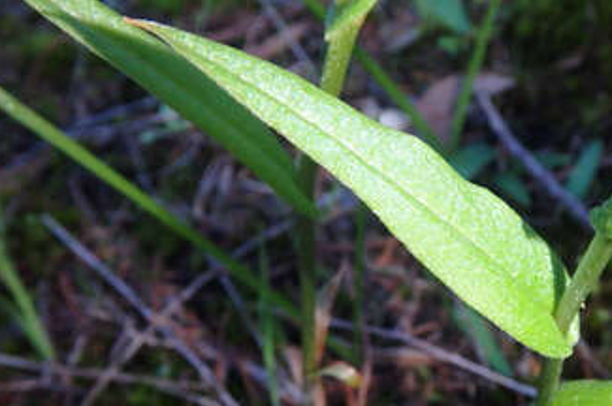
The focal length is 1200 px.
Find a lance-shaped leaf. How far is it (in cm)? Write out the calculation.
Location: (405, 192)
Opposite edges: (138, 23), (567, 343)
Span in pixels = √((567 - 138)² + (343 - 23)²) = 535 px
True span ≈ 7.0 cm
Distance = focal length · true span / span in pixels = 1200 · 7.0 / 535 = 15.7 cm
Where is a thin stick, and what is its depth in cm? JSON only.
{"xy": [157, 326], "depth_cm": 28.6}
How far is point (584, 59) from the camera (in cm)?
32.7
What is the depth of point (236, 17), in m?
0.371
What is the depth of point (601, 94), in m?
0.318
